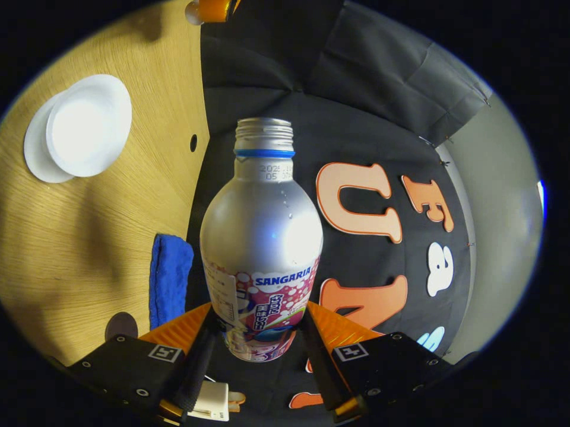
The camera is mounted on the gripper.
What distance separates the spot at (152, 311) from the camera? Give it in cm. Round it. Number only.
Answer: 25
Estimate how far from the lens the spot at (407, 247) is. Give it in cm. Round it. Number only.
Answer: 54
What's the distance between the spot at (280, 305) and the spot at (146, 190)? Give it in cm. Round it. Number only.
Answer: 31
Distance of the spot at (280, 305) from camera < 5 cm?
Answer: no
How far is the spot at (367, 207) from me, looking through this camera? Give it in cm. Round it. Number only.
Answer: 56
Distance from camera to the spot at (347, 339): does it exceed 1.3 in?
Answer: yes
